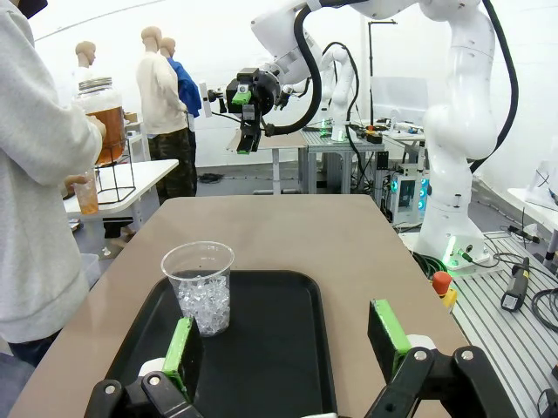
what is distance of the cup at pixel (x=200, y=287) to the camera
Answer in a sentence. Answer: The camera sees the cup at pixel (x=200, y=287) at a depth of 14 in.
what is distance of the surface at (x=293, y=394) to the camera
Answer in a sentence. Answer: The camera sees the surface at (x=293, y=394) at a depth of 12 in.
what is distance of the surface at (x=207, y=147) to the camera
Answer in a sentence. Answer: The camera sees the surface at (x=207, y=147) at a depth of 152 in.
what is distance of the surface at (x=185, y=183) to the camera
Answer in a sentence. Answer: The camera sees the surface at (x=185, y=183) at a depth of 91 in.
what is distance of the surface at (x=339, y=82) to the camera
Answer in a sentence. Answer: The camera sees the surface at (x=339, y=82) at a depth of 85 in.
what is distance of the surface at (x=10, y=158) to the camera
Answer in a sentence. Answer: The camera sees the surface at (x=10, y=158) at a depth of 14 in.
